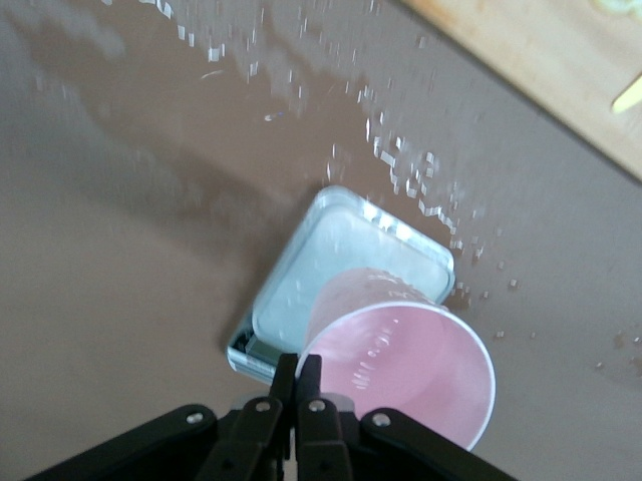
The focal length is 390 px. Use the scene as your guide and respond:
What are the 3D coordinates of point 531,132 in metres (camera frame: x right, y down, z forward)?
(0.184, -0.100, 0.344)

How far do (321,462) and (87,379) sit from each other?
39.8cm

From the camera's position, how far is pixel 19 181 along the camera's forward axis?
1.059 ft

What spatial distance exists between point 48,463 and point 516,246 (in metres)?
0.55

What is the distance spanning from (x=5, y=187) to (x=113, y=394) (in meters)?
0.22

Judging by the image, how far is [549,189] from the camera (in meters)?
0.36

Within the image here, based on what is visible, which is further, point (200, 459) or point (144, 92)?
point (144, 92)

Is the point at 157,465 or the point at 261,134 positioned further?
the point at 261,134

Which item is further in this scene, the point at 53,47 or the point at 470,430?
the point at 53,47

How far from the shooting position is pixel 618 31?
30.8cm

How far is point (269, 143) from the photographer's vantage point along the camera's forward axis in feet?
1.08

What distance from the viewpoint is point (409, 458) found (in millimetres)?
96

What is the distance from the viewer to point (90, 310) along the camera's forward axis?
367 mm

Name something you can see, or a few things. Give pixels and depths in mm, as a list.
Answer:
- scale tray (331, 261): 328 mm
- cup (401, 362): 213 mm

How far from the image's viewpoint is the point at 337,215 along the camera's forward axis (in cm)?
31.5

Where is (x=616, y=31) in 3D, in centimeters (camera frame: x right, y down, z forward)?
(23.2, -17.0, 30.8)

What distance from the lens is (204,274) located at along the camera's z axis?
1.196 ft

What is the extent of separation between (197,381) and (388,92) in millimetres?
337
